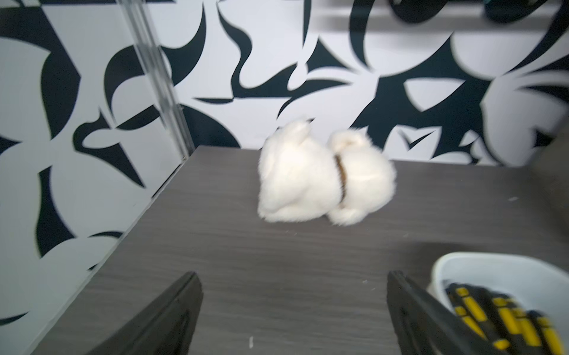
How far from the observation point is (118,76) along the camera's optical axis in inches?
15.23

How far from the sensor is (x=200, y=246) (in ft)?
1.033

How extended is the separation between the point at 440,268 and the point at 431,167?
1.114 ft

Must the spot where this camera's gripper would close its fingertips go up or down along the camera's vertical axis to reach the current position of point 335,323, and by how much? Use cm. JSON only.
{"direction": "down", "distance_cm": 12.4}

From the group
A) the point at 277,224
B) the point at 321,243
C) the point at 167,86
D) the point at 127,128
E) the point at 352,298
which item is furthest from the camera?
the point at 167,86

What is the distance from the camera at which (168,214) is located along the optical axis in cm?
36.5

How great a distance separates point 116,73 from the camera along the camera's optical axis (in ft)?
1.254

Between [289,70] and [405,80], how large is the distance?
0.804ft

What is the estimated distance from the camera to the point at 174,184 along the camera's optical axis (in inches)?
16.85

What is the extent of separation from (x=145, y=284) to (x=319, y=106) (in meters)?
0.436

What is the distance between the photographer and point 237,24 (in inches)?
15.13

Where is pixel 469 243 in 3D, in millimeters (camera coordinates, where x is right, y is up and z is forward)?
(296, -113, 326)

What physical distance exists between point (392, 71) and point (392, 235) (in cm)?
31.1

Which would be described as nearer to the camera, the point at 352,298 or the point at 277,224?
the point at 352,298

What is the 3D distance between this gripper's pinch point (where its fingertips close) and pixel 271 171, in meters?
0.176

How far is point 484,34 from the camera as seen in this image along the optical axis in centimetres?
37.1

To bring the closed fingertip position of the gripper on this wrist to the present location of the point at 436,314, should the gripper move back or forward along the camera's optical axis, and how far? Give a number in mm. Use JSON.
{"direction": "back", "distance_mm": 29}

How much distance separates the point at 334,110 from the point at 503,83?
348 millimetres

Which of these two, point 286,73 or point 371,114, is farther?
point 371,114

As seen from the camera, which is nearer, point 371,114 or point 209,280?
point 209,280

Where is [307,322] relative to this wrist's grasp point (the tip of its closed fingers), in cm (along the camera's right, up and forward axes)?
(2.2, -12.3, 14.6)

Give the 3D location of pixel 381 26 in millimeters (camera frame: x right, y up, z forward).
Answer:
(173, 255, 373)

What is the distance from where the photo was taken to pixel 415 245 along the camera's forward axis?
0.321m

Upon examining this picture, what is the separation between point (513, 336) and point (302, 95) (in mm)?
454

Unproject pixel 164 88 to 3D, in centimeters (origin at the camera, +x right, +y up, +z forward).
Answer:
(-28.5, 17.5, 45.0)

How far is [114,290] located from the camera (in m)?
0.268

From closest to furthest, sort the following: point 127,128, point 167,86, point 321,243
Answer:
point 321,243
point 127,128
point 167,86
